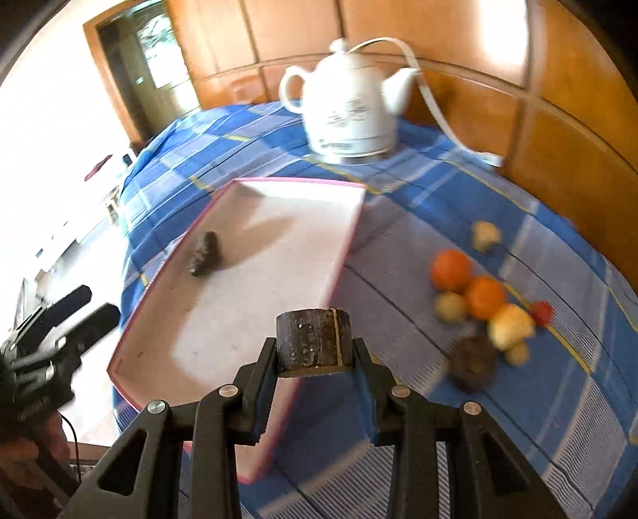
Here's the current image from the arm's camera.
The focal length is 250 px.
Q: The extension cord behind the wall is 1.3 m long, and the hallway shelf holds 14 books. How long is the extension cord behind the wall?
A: The extension cord behind the wall is 1.3 m long.
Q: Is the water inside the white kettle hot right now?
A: I can't tell from the photo whether there is any water in the kettle or how hot it is.
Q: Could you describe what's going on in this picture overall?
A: A black gripper holds a dark, round piece over a pink-edged white tray on a blue checked cloth. A white electric kettle stands at the back near a curved wooden panel, and a group of small orange, yellowish, red and dark items sits to the right. Another black gripper and part of a hand are visible at the left.
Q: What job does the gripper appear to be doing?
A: It seems to be moving a small dark piece onto or off the tray.
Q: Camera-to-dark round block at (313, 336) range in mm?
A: 103 mm.
